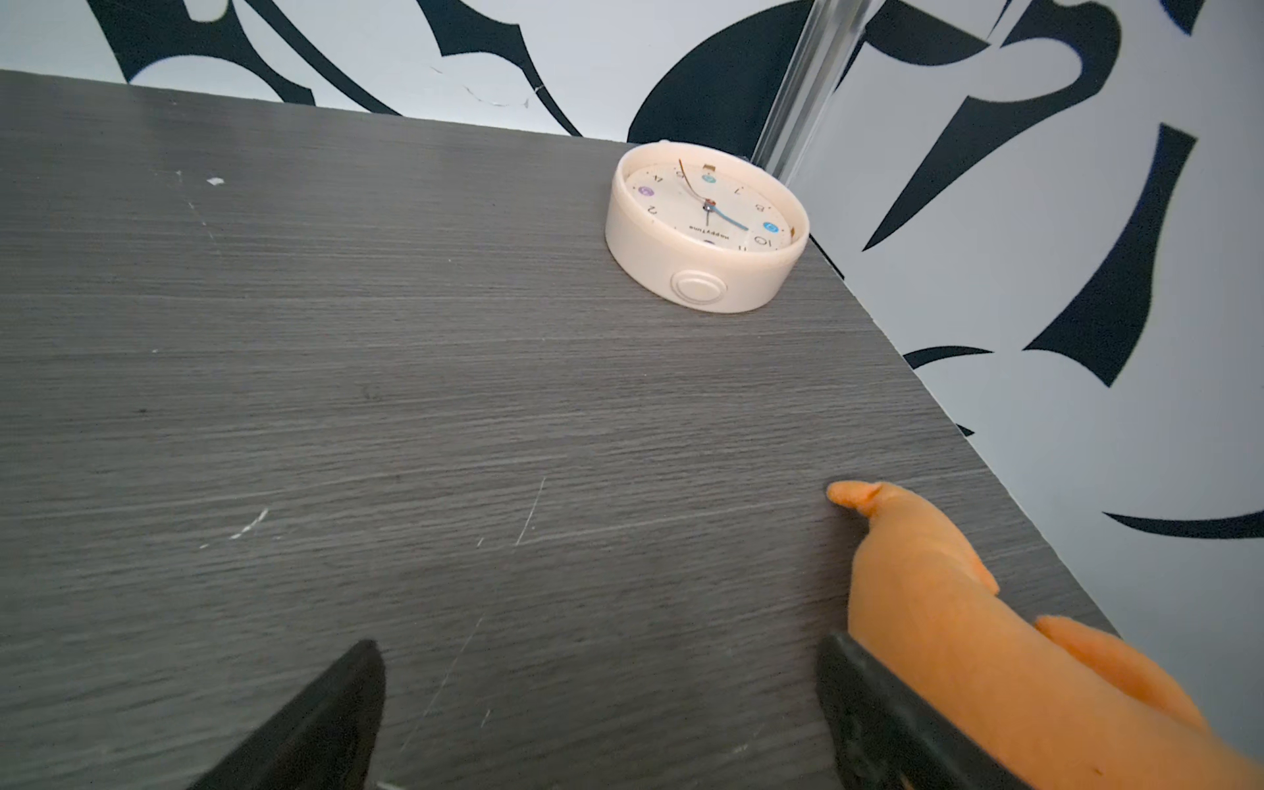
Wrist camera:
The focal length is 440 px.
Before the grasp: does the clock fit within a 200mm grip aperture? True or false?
true
